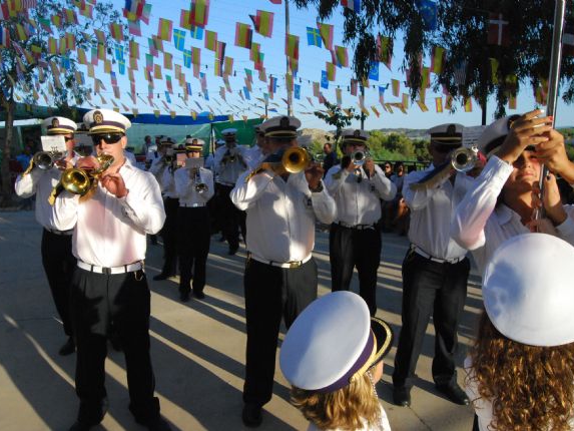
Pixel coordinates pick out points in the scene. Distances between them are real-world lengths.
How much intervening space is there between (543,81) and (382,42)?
10.4 ft

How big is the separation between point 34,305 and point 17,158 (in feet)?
40.8

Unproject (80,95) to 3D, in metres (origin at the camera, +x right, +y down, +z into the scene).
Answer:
(-7.10, -4.12, 15.30)

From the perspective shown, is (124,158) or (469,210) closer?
(469,210)

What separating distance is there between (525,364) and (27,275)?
23.6 feet

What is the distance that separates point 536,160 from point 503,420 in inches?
47.7

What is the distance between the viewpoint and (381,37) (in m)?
9.21

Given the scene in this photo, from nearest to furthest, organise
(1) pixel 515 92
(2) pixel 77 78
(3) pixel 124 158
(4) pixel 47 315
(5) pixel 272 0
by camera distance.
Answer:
(3) pixel 124 158 < (4) pixel 47 315 < (5) pixel 272 0 < (1) pixel 515 92 < (2) pixel 77 78

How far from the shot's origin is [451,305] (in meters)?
3.47

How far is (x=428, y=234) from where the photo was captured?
3462 millimetres

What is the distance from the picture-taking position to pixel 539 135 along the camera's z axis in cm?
182

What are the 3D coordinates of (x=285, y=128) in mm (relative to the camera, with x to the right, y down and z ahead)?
(-9, -674, 3509)

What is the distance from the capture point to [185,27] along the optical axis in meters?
9.16

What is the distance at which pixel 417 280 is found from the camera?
343cm

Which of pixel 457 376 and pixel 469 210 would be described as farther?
pixel 457 376

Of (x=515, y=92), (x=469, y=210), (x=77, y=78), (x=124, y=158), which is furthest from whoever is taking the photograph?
(x=77, y=78)

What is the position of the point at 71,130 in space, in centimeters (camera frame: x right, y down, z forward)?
(-219, -86, 453)

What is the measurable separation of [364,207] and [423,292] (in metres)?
1.61

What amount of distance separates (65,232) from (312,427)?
3.41 m

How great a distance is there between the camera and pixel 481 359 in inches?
57.6

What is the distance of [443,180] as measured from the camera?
3270 mm

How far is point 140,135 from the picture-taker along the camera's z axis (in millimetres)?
20029

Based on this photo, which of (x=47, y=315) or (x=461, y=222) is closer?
(x=461, y=222)
